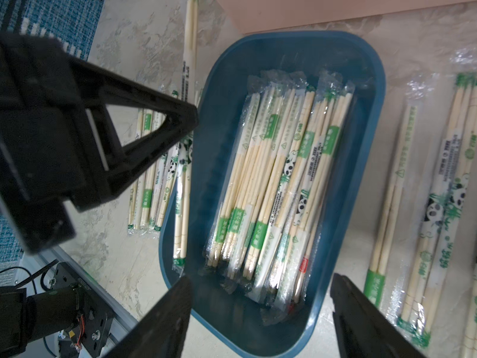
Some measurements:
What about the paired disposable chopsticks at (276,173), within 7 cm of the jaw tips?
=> No.
